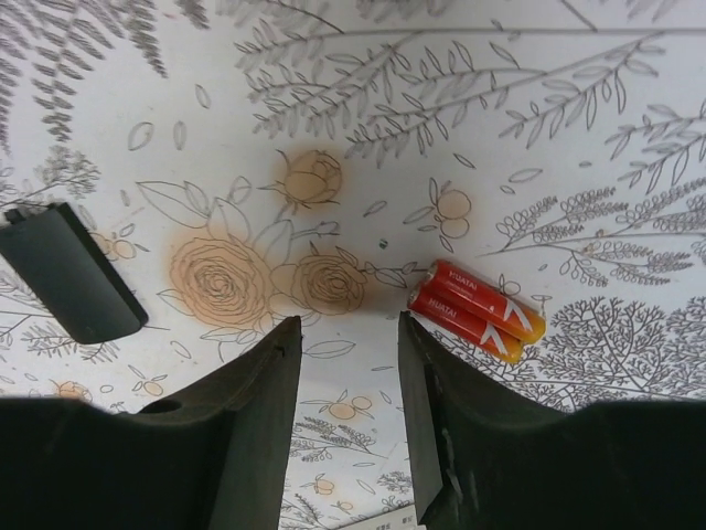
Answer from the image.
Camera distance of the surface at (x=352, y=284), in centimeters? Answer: The camera is 15.4 cm from the surface at (x=352, y=284).
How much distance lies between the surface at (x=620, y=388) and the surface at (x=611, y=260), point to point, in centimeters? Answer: 5.8 cm
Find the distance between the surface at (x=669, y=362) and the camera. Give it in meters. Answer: Roughly 0.153 m from the viewpoint.
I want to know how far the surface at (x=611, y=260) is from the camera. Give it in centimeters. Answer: It's roughly 13.5 cm from the lens.
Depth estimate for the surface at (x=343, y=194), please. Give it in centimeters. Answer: Maybe 13.6 cm.
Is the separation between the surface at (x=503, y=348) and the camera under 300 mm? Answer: Yes.
